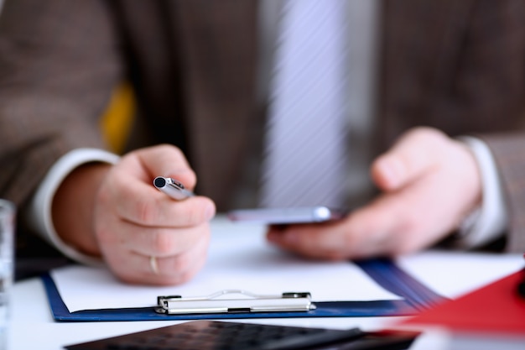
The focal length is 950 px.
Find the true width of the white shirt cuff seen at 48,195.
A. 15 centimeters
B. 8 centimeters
B.
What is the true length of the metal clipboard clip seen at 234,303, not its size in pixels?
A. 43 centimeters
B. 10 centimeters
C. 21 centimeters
B.
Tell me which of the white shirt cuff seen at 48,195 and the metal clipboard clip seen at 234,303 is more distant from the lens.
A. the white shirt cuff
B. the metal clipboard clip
A.
